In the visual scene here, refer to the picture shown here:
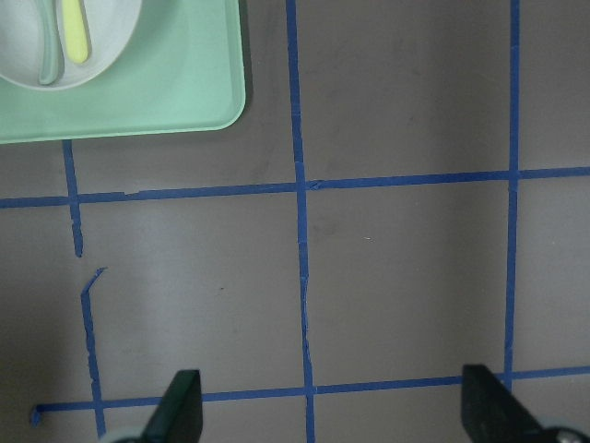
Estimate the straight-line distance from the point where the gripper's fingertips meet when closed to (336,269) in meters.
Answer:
0.330

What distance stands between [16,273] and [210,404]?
0.265 m

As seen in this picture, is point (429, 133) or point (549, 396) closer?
point (429, 133)

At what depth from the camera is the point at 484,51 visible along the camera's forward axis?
46.0 centimetres

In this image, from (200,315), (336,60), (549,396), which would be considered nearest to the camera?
(336,60)

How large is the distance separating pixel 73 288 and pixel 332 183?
0.312 m

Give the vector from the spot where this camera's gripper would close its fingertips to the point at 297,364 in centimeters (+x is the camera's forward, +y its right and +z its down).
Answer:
(34.3, -1.1, 10.8)

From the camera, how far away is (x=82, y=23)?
42.8cm

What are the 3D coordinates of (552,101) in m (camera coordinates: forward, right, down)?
(0.472, 0.284, -0.135)

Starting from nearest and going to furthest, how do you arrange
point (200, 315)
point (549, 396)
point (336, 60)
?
1. point (336, 60)
2. point (200, 315)
3. point (549, 396)

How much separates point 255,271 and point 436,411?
28.1 cm

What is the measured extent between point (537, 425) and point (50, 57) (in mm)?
506

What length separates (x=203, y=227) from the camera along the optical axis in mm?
475

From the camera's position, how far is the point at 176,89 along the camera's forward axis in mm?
449

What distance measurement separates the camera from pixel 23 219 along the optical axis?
464 mm

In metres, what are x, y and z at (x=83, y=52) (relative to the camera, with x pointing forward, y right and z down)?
(0.433, -0.216, -0.173)

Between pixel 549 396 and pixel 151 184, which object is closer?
pixel 151 184

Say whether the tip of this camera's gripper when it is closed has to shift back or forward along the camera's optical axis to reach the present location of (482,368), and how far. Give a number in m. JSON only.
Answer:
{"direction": "back", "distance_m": 0.020}

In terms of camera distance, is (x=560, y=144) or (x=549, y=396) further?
(x=549, y=396)

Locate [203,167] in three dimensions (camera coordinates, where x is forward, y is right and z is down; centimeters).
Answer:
(46.5, -10.1, -6.0)

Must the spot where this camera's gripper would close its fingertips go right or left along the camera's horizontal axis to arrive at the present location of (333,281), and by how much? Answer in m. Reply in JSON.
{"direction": "right", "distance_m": 0.030}

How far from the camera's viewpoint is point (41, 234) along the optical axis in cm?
46.8

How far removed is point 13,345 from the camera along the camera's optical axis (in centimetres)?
48.5

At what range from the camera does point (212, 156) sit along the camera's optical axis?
463 mm

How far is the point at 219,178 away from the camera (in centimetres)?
46.7

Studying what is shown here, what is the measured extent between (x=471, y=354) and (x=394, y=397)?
10.6 centimetres

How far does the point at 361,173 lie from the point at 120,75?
0.275 m
